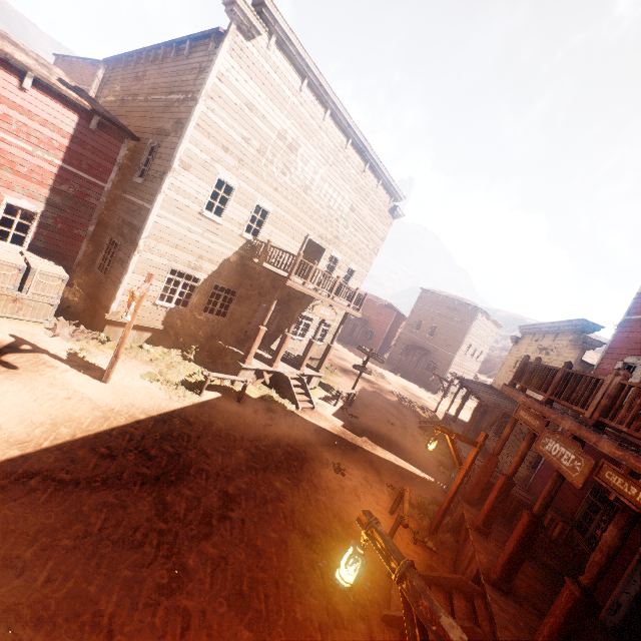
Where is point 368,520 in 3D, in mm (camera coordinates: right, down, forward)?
(480, 2016, 3234)

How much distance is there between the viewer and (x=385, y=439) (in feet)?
50.2

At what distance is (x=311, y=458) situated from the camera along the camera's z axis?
10.4 m

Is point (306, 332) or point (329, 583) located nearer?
point (329, 583)

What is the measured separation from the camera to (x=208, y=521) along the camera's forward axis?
623 centimetres

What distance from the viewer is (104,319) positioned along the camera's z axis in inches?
453

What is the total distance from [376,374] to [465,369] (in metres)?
16.6

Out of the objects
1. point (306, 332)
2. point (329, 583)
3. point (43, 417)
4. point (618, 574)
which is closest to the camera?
point (329, 583)

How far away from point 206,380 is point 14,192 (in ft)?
28.5

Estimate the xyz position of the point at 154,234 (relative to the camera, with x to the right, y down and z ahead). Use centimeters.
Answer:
(-579, -299, 1120)

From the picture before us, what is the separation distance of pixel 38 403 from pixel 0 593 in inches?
170

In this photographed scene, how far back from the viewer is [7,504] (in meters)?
4.86

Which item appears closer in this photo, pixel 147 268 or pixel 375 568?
pixel 375 568

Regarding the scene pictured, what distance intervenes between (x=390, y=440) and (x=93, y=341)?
13.0 m

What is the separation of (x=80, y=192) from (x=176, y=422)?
9.23 m

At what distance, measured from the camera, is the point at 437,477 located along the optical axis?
45.0 ft

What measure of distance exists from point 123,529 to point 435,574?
20.2 feet

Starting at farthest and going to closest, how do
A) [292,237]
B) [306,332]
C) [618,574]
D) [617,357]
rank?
[306,332] → [292,237] → [617,357] → [618,574]

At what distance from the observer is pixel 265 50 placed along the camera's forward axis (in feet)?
37.4

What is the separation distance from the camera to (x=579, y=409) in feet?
20.1

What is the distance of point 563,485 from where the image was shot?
35.3 feet

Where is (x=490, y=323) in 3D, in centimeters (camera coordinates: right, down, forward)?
(2092, 31, 3950)
